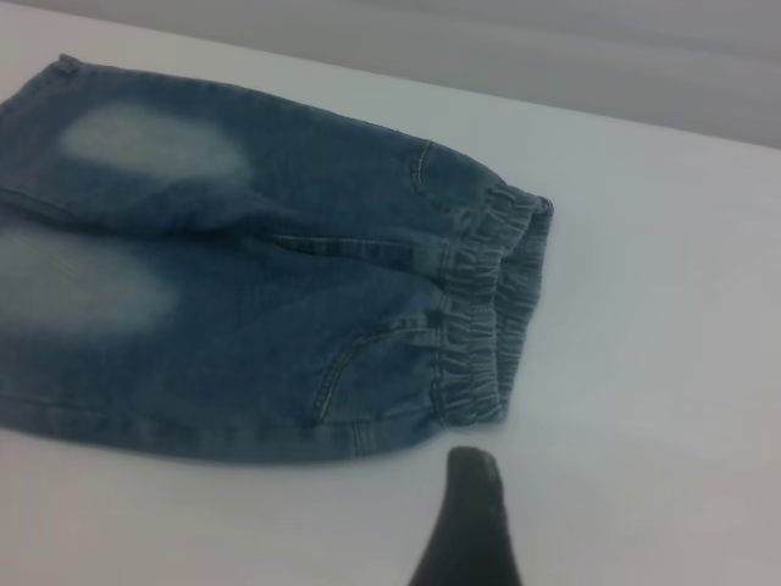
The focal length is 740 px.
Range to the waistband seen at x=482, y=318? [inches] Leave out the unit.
20.7
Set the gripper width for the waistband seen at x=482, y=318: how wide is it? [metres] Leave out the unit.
0.067
